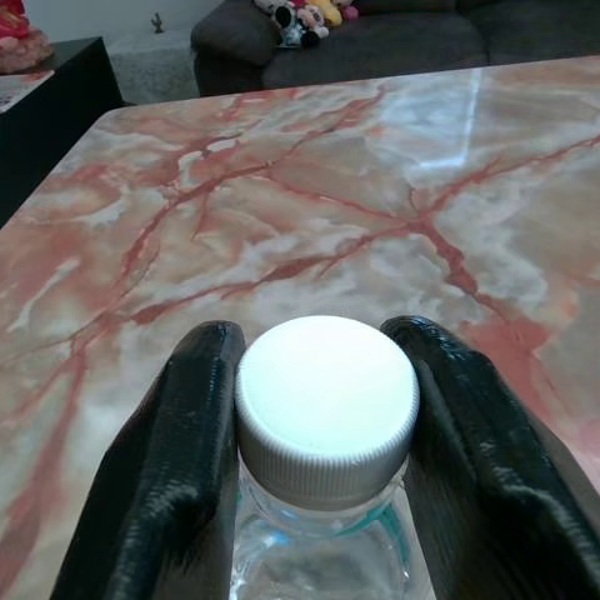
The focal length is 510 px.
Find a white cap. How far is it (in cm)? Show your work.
Position in the image: (326, 388)
Opposite edges: (327, 316), (327, 510)
Size in the image = 510 - 316 = 194 px
True size ≈ 3.2 cm
Depth = focal length * true size / size in the image = 510 * 3.2 / 194 = 8.4 cm
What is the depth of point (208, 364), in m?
0.079
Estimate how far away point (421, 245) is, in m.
0.324
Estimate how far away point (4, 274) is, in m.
0.375
